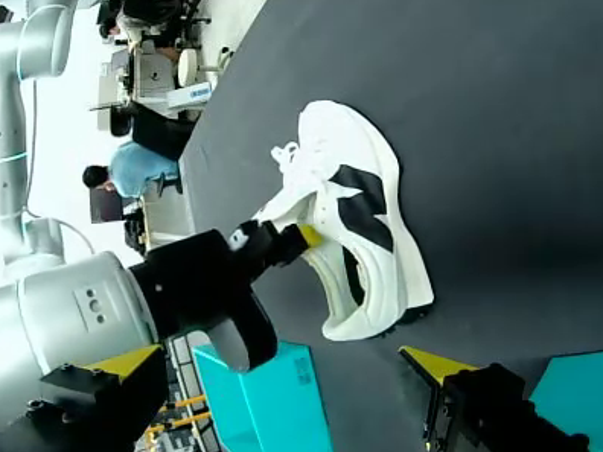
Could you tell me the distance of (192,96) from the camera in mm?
2856

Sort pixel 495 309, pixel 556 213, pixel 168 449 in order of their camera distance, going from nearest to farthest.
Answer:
pixel 556 213 → pixel 495 309 → pixel 168 449

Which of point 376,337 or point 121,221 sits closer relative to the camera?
point 376,337

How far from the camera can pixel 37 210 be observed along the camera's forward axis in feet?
8.040

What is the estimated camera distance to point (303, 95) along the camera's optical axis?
1.569 ft

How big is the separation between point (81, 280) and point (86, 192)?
10.981ft

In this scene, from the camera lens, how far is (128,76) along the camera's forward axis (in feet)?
9.153

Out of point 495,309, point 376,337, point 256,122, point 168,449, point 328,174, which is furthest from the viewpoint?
point 168,449

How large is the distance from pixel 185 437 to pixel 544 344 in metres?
3.091

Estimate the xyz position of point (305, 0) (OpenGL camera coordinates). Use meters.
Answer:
(0.012, 0.369, -0.433)

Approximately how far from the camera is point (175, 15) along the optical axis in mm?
2999

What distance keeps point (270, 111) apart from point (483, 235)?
434 mm

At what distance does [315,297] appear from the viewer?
519 mm

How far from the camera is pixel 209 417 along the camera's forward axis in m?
2.551

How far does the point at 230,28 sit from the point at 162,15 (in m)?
1.151

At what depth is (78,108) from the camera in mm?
2857

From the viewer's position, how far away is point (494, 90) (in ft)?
0.785

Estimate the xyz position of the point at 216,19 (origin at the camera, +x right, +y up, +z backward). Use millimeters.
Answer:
(-810, 2078, -2652)

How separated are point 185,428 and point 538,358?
3045mm

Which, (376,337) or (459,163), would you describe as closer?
(459,163)

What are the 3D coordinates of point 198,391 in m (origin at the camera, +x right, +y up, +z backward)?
(-1.047, -1.725, -2.897)

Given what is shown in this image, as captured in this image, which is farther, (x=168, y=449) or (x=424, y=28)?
(x=168, y=449)

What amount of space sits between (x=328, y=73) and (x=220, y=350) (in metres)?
0.381
